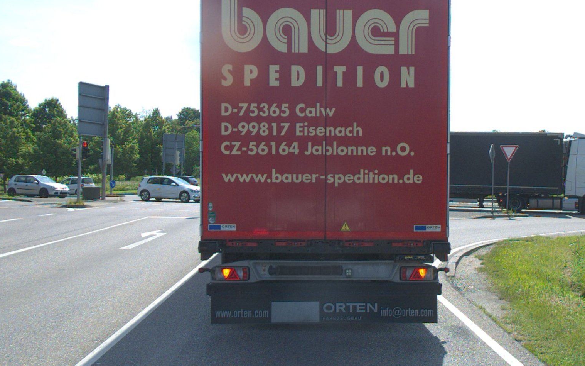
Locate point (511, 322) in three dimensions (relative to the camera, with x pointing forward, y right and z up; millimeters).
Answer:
(7060, 2524, -1528)

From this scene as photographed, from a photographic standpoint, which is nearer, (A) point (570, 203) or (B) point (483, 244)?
(B) point (483, 244)

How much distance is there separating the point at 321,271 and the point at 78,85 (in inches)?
1237

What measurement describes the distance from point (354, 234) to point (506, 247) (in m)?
9.85

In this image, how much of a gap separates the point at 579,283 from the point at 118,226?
13.3 meters

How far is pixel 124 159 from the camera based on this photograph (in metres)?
75.0

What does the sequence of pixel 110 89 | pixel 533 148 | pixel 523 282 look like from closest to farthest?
pixel 523 282
pixel 533 148
pixel 110 89

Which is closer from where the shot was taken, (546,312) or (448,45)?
(448,45)

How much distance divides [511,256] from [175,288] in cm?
793

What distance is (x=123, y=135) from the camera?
253 ft

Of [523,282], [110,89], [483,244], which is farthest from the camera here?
[110,89]

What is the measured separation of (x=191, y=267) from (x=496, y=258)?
6.25 metres

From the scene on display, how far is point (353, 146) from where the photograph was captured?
6444mm

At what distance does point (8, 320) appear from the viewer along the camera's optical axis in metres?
6.89

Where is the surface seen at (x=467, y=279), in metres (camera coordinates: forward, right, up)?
(10.26, 2.93, -1.54)

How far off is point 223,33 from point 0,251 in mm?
9023

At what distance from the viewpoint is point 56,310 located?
7.43 meters

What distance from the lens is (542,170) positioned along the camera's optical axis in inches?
1230

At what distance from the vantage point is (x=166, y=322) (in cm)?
633

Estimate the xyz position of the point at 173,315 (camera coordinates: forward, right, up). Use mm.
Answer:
(7032, -1323, -1405)

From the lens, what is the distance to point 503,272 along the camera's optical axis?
35.5 ft

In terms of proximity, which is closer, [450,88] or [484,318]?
[450,88]

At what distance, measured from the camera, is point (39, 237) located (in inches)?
640
